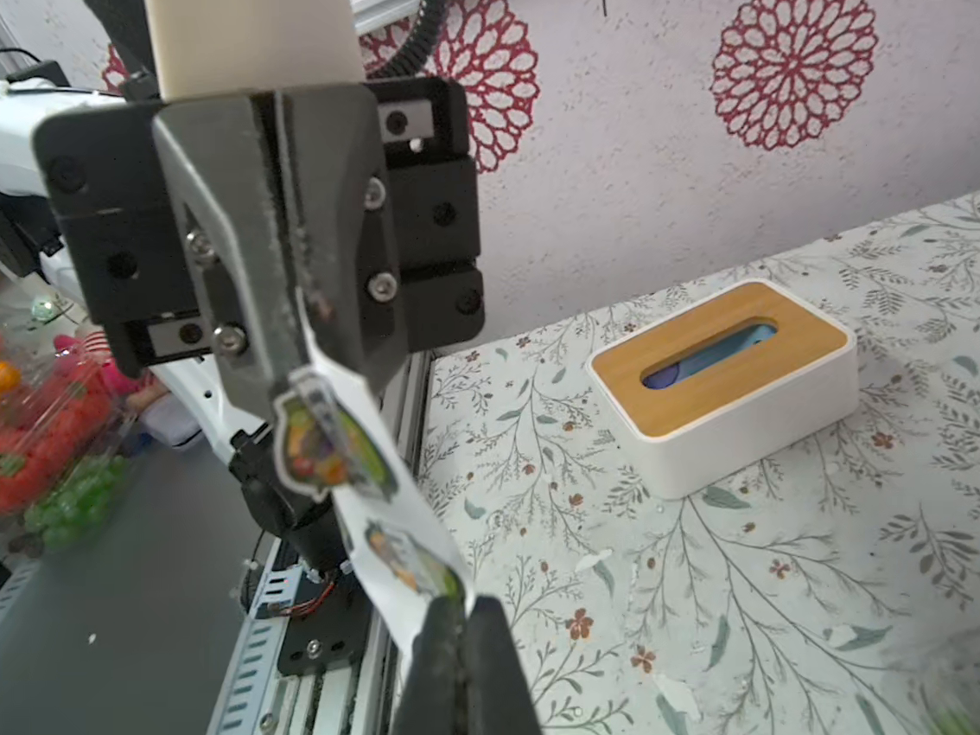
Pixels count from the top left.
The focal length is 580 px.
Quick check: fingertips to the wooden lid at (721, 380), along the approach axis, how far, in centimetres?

I'd say 31.0 cm.

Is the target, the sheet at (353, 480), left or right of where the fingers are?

Left for the sheet at (353, 480).

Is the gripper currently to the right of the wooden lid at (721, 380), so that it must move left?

no

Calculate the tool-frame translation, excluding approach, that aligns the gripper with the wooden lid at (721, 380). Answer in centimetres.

The gripper should go 19.1 cm to the right and 15.9 cm down.

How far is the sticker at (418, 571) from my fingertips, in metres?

I'd put it at 0.014 m.

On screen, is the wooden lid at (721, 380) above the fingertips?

Yes.

